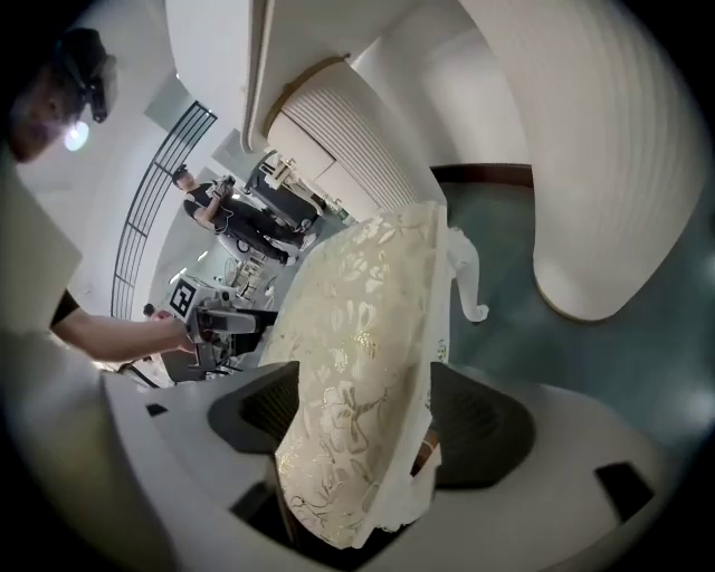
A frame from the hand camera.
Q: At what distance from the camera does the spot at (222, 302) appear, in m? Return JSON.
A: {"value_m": 0.261}
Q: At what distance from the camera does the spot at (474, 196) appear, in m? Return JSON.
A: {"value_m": 0.639}
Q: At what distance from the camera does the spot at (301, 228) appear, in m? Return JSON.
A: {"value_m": 2.253}
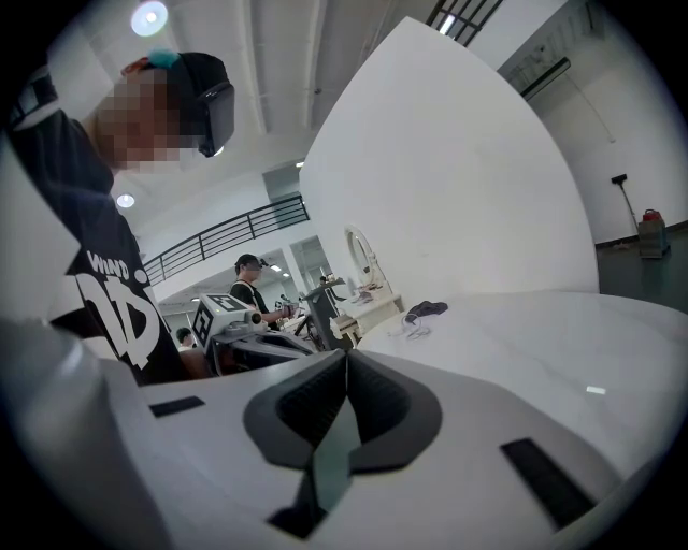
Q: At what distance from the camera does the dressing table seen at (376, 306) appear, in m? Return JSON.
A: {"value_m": 1.235}
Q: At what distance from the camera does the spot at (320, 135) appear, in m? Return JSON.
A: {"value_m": 1.470}
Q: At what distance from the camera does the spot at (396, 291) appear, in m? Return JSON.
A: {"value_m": 1.311}
